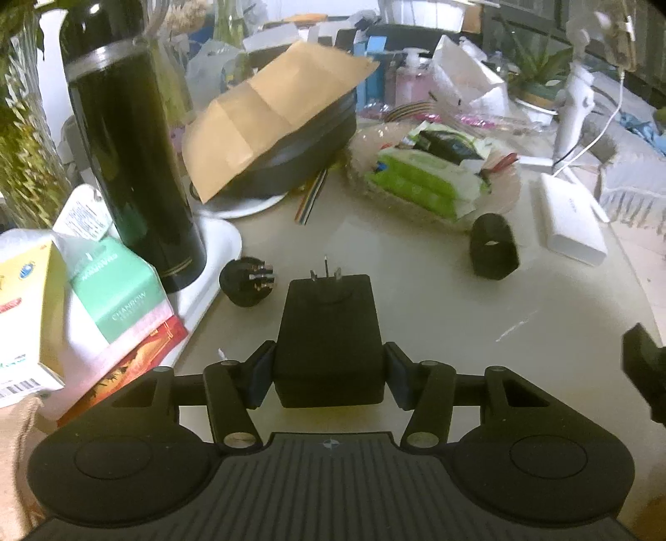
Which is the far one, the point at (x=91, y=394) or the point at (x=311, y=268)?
The point at (x=311, y=268)

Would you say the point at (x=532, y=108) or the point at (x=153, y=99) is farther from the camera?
The point at (x=532, y=108)

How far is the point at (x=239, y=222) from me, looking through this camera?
12.2 in

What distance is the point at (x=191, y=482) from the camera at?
1.8 in

